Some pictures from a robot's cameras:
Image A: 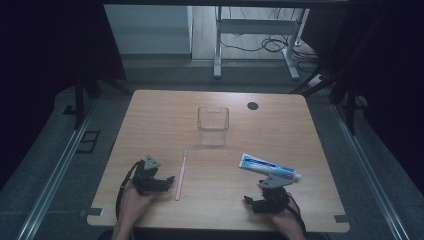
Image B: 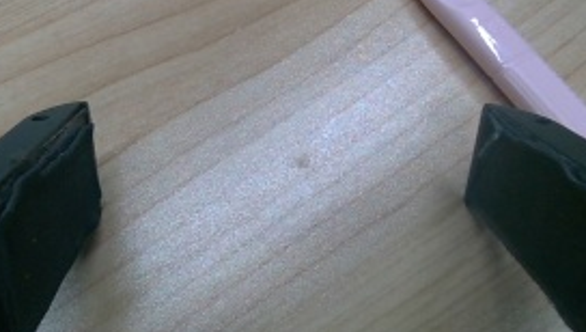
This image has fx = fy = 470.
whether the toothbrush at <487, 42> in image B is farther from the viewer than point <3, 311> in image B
Yes

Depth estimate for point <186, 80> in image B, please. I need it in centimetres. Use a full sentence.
The distance between the lens and point <186, 80> in image B is 11.3 cm.

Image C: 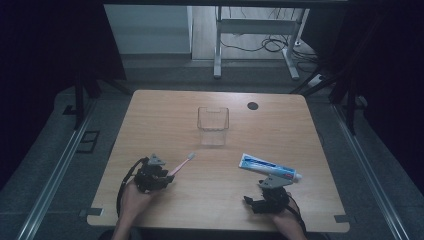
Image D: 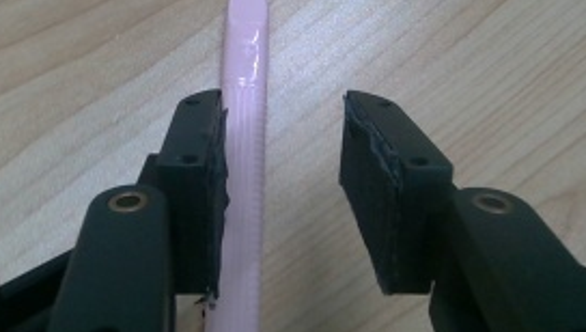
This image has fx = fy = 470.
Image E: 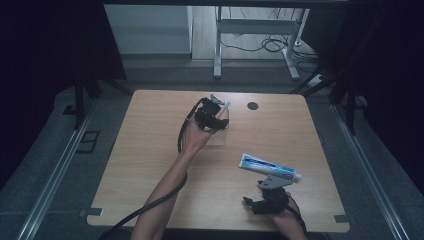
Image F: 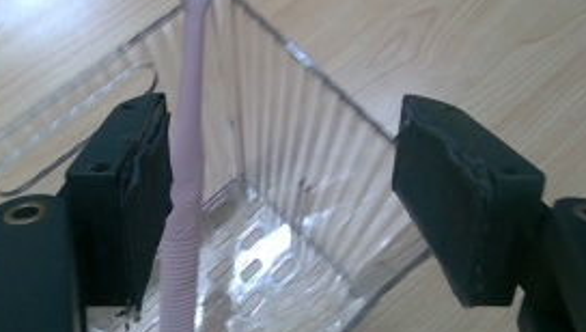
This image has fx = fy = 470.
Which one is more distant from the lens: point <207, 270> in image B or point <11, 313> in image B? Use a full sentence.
Comparing point <207, 270> in image B with point <11, 313> in image B, the object at greater depth is point <207, 270> in image B.

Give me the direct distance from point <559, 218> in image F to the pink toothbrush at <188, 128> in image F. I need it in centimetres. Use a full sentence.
From point <559, 218> in image F to the pink toothbrush at <188, 128> in image F it is 9.8 cm.

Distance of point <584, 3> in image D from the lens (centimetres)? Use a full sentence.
The distance from the camera to point <584, 3> in image D comes out to 16.1 cm.

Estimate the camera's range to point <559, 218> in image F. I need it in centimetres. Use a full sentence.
Seen from the camera, point <559, 218> in image F lies at a depth of 7.4 cm.

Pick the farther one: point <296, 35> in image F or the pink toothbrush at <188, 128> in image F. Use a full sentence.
From the camera's viewpoint, the farther of point <296, 35> in image F and the pink toothbrush at <188, 128> in image F is point <296, 35> in image F.

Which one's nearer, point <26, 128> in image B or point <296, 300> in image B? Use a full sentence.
For point <26, 128> in image B versus point <296, 300> in image B, closer to the camera is point <26, 128> in image B.

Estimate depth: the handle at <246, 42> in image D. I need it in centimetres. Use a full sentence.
From where the picture was taken, the handle at <246, 42> in image D is about 13.6 cm away.

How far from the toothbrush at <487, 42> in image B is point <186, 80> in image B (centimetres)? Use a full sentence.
The Euclidean distance from point <186, 80> in image B to the toothbrush at <487, 42> in image B measures 7.8 cm.

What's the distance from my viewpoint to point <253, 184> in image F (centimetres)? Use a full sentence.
Measured from the camera, point <253, 184> in image F is 22.4 cm away.

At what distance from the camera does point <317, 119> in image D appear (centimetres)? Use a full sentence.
In camera coordinates, point <317, 119> in image D has a depth of 13.4 cm.

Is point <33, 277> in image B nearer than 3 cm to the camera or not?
No

